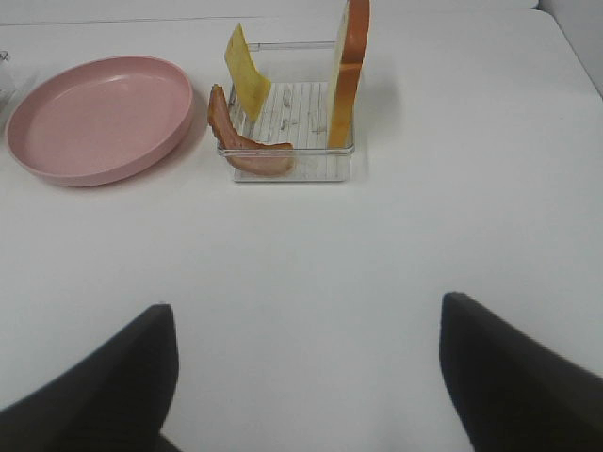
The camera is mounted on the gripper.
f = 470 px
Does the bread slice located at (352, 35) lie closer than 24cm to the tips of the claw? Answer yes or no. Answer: no
